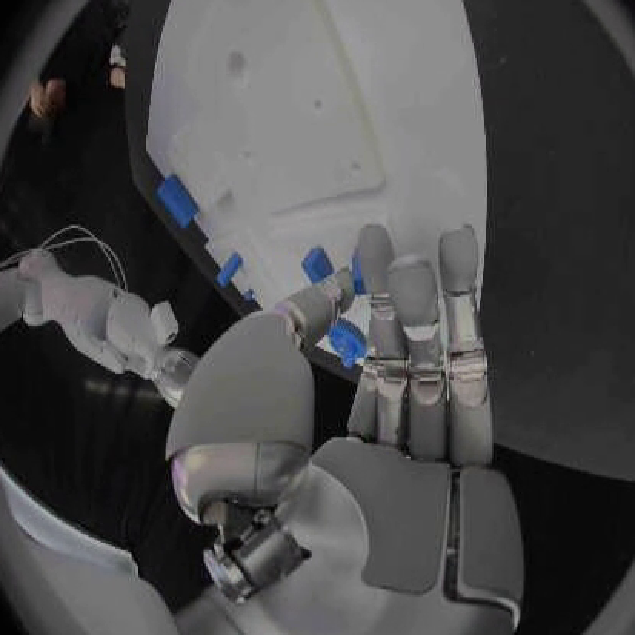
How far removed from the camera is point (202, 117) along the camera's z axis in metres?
0.128

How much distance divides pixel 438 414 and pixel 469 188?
8.5cm

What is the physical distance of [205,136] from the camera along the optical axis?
141mm

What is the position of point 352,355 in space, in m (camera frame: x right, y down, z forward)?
(0.044, 0.039, 0.257)

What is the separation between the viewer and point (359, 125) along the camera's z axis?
0.256 feet

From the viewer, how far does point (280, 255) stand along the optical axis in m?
0.217

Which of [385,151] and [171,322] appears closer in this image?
[385,151]

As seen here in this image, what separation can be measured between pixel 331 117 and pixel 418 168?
0.154 feet

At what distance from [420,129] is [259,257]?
213 millimetres

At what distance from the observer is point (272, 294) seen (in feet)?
1.007

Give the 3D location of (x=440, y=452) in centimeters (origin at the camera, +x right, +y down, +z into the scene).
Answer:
(5.2, 4.7, 7.1)

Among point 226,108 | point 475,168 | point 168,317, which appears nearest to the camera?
point 475,168

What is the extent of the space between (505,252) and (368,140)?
0.291 feet

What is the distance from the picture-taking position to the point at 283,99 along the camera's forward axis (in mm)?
86

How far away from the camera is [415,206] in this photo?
3.87 inches

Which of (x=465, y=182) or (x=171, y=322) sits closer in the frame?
(x=465, y=182)

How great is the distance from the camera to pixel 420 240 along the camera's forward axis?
11.0 cm

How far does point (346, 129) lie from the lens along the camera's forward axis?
0.270 ft

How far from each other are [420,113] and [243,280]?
1.025 ft

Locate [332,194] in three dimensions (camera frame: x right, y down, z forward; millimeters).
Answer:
(8, -58, 114)

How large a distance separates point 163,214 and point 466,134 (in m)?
0.668

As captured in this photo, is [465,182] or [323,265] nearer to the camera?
[465,182]

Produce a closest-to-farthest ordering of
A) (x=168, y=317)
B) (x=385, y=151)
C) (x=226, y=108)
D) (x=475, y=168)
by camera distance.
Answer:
(x=475, y=168), (x=385, y=151), (x=226, y=108), (x=168, y=317)
